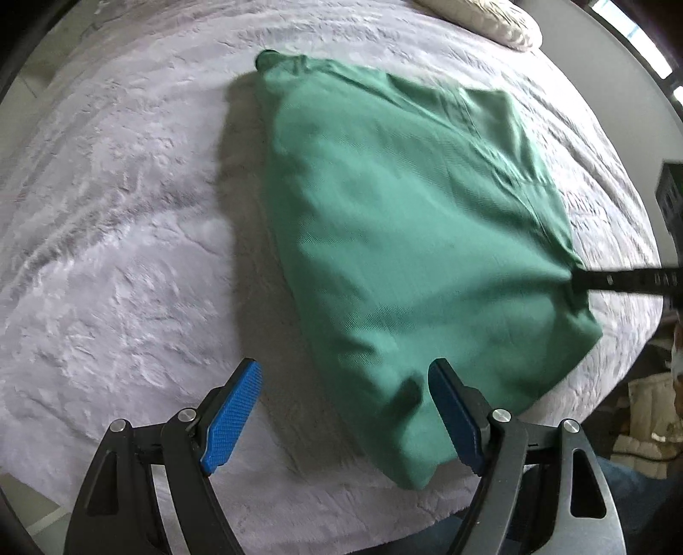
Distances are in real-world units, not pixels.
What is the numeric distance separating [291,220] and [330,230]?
24mm

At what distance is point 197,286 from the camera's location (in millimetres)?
164

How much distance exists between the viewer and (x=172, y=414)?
144 millimetres

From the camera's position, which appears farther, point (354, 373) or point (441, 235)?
point (441, 235)

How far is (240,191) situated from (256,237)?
47 millimetres

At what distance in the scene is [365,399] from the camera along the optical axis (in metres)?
0.113

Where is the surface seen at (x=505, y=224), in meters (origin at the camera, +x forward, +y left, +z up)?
(0.159, -0.117, 0.047)

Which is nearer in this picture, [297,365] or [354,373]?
[354,373]

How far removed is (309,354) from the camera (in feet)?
0.541

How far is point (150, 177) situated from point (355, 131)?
18.9 centimetres

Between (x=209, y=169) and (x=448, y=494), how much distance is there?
34.6cm

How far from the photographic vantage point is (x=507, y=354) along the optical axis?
0.448 feet

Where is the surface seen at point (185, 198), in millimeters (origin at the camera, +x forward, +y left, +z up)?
(182, 132, 77)

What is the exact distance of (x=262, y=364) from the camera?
0.525 ft

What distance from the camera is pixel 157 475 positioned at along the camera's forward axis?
12.0cm

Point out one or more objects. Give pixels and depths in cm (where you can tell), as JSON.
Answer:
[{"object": "cream pillow", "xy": [486, 16]}, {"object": "green garment", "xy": [410, 238], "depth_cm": 13.7}, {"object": "grey plush blanket", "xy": [118, 238]}]

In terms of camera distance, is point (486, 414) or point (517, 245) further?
point (517, 245)

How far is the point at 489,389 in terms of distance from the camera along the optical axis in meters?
0.131
